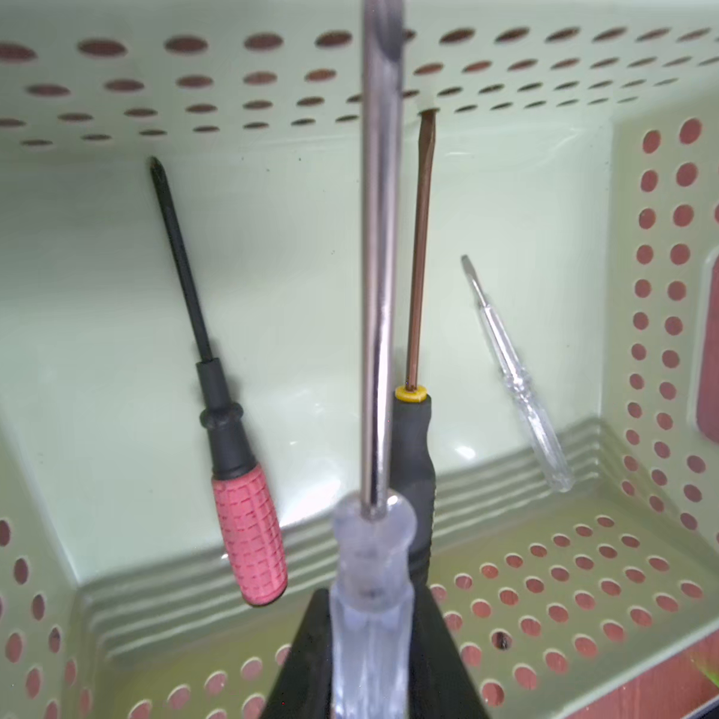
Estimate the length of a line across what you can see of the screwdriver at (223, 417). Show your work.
Actual size ≈ 16.0 cm
Endpoints: (163, 168), (268, 603)
Size in pixels = √((268 − 163)² + (603 − 168)²) = 447 px
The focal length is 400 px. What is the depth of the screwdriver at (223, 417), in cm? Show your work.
Depth = focal length × actual size ÷ size in pixels = 400 × 16.0 ÷ 447 = 14.3 cm
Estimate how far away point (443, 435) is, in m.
0.201
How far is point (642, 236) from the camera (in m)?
0.185
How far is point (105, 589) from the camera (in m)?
0.167
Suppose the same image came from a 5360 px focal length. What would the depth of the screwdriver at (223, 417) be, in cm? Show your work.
Depth = focal length × actual size ÷ size in pixels = 5360 × 16.0 ÷ 447 = 191.9 cm
